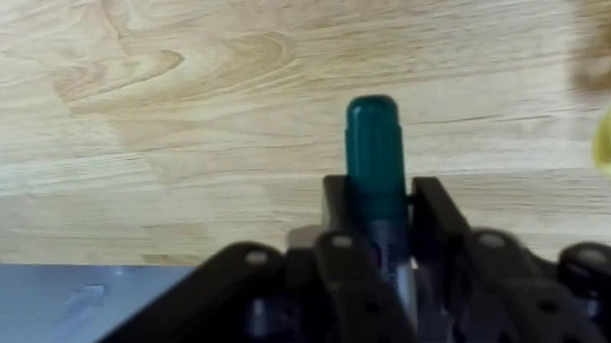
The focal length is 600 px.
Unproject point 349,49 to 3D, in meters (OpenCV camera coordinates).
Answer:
(0.031, -0.087, 0.425)

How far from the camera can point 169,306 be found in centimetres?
10.4

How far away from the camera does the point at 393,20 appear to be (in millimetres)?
400

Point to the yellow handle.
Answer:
(608,148)

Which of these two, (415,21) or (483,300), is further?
(415,21)

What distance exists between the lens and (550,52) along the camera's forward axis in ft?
1.28

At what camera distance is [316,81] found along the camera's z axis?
1.483 ft

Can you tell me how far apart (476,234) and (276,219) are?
454 mm

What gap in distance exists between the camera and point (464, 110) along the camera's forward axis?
438 millimetres

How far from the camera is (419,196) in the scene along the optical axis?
0.16 metres

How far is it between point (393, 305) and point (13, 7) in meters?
0.48

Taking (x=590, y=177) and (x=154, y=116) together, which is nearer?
(x=590, y=177)

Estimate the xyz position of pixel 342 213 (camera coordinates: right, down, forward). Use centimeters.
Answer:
(0.9, 1.0, 14.6)

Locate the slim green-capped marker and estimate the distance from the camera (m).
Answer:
[375,148], 0.164 m

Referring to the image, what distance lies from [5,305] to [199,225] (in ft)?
4.28

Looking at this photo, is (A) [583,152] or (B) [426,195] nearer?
(B) [426,195]

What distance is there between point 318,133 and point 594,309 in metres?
0.38

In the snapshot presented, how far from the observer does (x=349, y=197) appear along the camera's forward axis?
15.7cm

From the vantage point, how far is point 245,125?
50.2 cm
